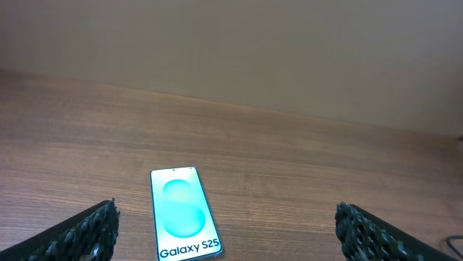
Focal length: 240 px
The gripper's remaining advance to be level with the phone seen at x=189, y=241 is 0.11 metres.
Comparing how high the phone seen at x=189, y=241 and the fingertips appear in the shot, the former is lower.
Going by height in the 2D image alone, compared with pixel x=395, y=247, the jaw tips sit higher.
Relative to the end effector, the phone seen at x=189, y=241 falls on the left.
